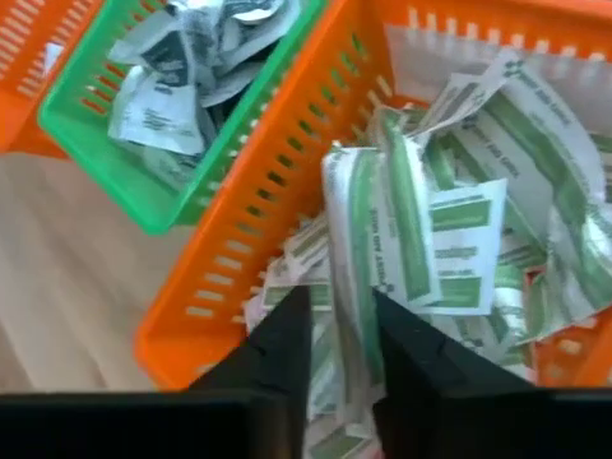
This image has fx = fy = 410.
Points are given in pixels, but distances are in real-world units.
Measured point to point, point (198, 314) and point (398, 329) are 9.1 centimeters apart.
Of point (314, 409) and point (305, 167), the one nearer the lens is point (314, 409).
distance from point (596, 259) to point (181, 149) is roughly 14.3 centimeters
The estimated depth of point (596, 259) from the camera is 9.3 centimeters.
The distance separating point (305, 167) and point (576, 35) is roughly 8.9 centimeters.
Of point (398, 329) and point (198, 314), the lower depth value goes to point (398, 329).
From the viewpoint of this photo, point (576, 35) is 10.9 centimeters away.
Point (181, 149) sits 16.7 centimeters from the camera.
